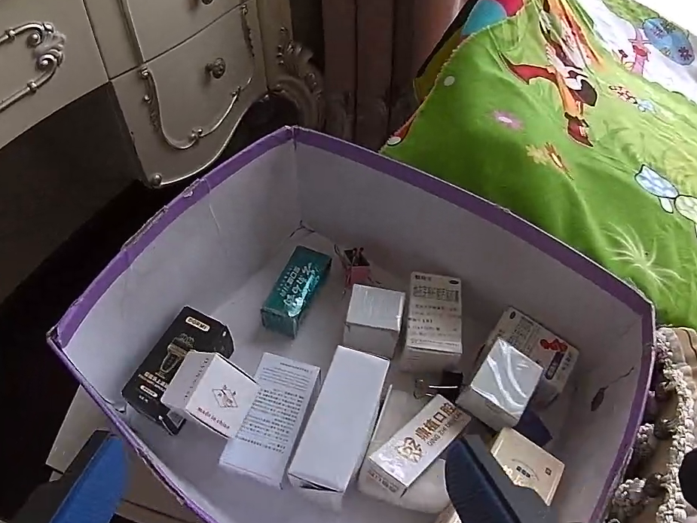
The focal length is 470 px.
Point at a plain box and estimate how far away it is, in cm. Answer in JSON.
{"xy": [374, 310], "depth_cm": 32.3}
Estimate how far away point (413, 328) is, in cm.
31.7
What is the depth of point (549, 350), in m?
0.29
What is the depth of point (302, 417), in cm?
28.6
